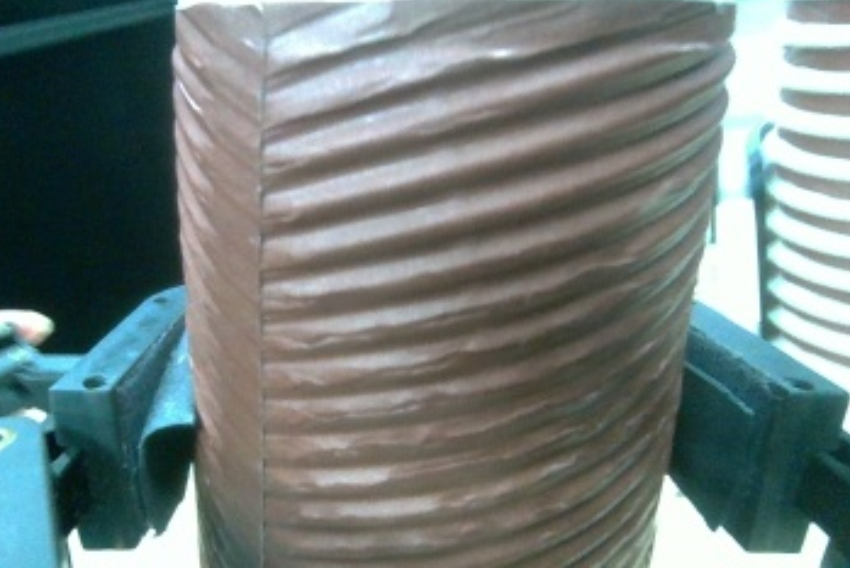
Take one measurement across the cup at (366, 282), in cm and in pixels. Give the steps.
Physical span ≈ 5.9 cm
Edges: (186, 282), (695, 282)
Apparent span = 695 - 186 = 509 px
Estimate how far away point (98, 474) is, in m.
0.065
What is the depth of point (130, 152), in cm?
117.2
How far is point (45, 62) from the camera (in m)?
1.060
